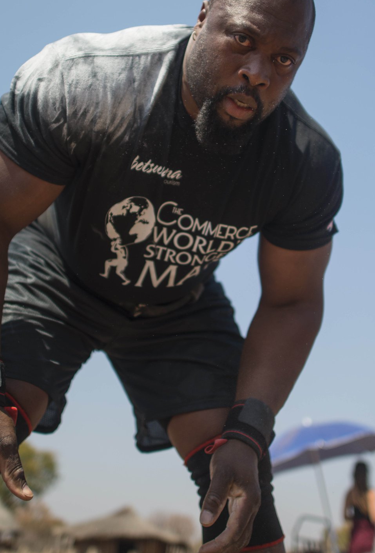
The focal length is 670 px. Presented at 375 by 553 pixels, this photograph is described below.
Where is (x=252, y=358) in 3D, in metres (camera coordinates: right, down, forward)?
(0.22, 0.28, 2.31)

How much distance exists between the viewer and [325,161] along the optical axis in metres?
2.37

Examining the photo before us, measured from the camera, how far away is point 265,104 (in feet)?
7.15

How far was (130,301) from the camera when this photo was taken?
247 centimetres

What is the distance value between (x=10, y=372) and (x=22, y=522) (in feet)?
158

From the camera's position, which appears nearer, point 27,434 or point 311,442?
point 27,434

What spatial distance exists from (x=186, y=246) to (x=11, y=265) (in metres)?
0.71

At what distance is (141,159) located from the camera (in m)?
2.19

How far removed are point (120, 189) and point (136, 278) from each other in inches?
13.4

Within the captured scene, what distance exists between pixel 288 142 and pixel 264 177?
0.15 metres

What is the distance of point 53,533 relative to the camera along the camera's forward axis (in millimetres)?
31779

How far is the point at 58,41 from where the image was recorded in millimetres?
2296

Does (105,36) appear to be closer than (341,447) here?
Yes

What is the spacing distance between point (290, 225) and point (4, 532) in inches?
1063

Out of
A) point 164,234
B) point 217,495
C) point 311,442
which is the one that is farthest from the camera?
point 311,442

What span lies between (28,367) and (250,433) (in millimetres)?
741

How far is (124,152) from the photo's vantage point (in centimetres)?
217

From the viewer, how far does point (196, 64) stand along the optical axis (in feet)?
7.32

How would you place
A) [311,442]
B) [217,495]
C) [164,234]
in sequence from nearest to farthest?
[217,495], [164,234], [311,442]

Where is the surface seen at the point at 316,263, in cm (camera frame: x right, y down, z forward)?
(48, -5, 249)

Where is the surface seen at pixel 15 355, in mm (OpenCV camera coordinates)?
(-563, 257, 2161)

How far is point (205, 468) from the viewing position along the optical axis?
2172 mm

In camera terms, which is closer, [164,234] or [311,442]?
[164,234]
